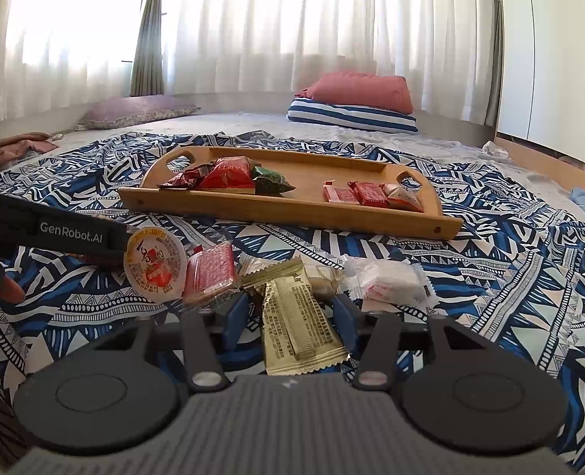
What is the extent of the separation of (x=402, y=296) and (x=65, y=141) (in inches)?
50.81

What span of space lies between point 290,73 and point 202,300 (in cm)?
170.9

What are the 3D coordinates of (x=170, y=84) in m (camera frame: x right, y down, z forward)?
(-0.835, -1.040, 1.613)

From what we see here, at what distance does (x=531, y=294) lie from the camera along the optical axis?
18.1cm

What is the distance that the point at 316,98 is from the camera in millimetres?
1286

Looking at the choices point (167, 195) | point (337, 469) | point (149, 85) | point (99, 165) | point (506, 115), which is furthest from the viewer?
point (149, 85)

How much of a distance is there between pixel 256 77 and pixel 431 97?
42.86 inches

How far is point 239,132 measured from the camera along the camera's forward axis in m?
0.85

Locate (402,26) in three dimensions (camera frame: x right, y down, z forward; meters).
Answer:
(0.673, -1.277, 1.270)

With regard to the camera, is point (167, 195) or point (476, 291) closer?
point (476, 291)

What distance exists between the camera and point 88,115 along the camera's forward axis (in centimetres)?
115.2

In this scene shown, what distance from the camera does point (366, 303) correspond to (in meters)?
0.17

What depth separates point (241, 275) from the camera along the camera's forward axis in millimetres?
176

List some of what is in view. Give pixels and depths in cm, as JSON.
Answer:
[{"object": "wooden tray", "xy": [279, 212], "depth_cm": 27.5}, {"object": "patterned blue-and-white bedspread", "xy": [485, 261], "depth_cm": 23.3}, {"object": "gold sachet", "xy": [298, 329], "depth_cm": 14.0}]

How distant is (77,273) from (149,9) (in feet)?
6.55

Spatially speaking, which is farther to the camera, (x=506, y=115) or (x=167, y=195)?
(x=506, y=115)

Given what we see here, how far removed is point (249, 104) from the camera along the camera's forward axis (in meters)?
1.64

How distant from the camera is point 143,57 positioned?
1356 millimetres
